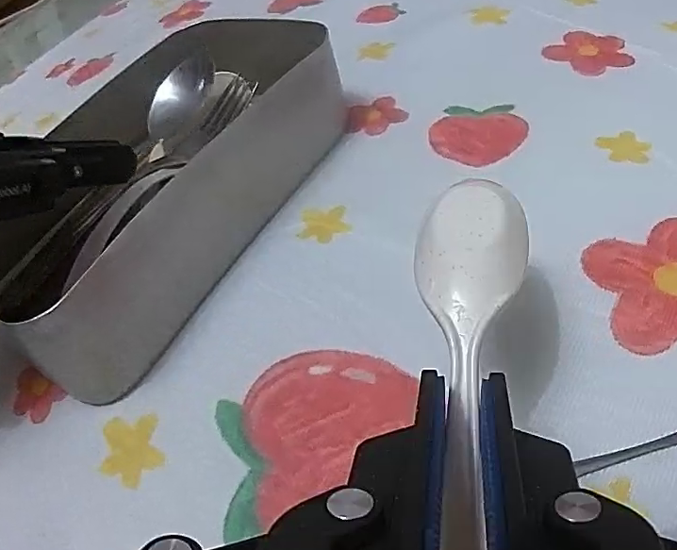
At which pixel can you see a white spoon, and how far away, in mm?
(470, 255), 143 mm

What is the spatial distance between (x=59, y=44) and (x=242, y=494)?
0.591 meters

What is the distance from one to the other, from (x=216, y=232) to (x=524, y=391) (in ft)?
0.454

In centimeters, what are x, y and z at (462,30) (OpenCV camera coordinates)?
(7.8, -16.2, 35.5)

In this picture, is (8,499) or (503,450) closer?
(503,450)

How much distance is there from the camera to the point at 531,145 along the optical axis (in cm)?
26.1

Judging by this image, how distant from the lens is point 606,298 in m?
0.195

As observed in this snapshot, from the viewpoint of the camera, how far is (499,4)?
37.5cm

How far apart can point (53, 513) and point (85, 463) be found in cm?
2.5

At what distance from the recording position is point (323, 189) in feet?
0.901

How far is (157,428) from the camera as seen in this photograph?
208mm

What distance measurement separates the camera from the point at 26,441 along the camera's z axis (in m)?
0.219

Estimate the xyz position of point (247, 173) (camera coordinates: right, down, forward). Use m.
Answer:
(-0.040, -0.043, 0.246)

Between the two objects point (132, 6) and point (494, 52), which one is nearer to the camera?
point (494, 52)

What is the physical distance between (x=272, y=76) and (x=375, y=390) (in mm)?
206

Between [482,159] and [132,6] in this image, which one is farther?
[132,6]

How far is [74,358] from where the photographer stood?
201 mm

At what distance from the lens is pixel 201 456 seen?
196mm
